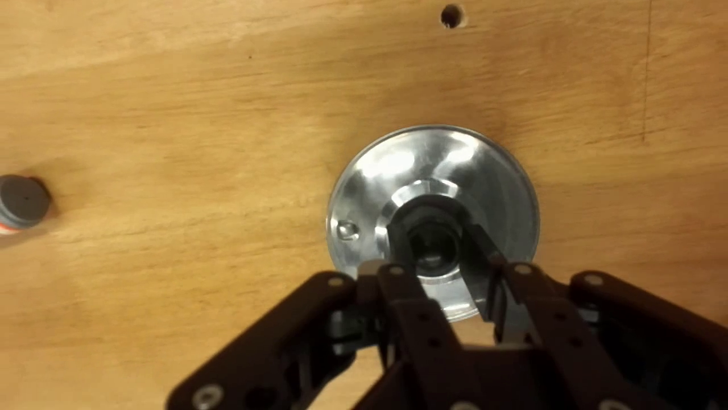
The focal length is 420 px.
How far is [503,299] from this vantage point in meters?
0.134

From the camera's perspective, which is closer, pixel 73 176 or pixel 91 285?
pixel 73 176

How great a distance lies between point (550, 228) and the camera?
20.8cm

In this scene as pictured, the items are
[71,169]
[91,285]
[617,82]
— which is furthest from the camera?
[91,285]

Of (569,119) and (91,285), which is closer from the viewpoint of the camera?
(569,119)

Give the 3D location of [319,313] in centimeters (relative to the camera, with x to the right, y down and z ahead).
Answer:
(-1.1, 2.7, 10.4)

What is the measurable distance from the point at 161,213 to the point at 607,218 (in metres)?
0.227

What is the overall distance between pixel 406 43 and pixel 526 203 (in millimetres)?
89

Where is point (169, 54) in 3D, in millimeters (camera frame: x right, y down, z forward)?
(-91, -71, 194)

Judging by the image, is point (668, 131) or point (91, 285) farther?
point (91, 285)

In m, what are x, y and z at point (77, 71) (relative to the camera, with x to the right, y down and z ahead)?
(-0.138, -0.065, 0.200)

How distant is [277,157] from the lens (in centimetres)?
20.6

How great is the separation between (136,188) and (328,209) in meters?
0.104

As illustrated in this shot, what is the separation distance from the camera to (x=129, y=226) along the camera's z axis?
225 mm

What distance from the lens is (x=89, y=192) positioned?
0.221 meters

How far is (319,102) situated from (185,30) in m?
0.068

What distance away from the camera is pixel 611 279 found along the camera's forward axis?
12.0 cm

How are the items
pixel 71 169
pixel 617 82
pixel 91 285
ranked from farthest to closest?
pixel 91 285
pixel 71 169
pixel 617 82

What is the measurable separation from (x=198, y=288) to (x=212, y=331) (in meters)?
0.028

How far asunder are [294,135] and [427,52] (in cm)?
7.3

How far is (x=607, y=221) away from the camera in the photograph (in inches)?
8.06

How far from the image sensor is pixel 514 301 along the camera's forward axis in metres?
0.120

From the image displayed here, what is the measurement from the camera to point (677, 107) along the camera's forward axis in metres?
0.186
